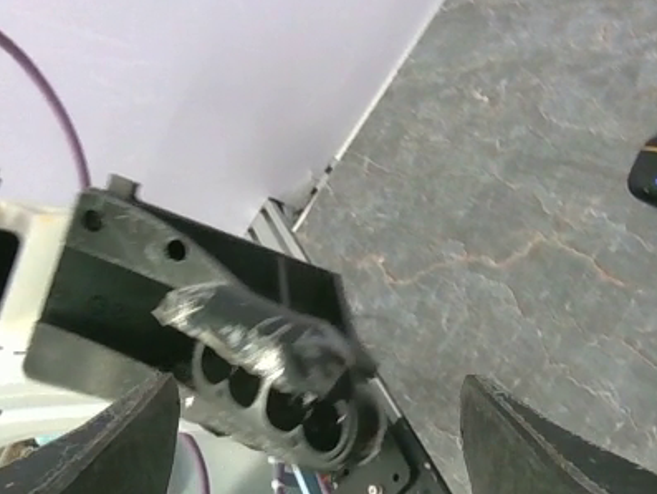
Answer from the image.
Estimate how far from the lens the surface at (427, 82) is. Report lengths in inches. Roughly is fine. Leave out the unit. 24
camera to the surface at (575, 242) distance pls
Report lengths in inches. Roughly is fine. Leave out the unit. 17
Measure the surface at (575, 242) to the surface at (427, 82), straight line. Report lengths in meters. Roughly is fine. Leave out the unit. 0.25
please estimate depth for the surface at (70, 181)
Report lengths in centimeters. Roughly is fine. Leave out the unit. 68
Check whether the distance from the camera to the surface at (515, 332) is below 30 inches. yes
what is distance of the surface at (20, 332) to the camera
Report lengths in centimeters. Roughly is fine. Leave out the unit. 24
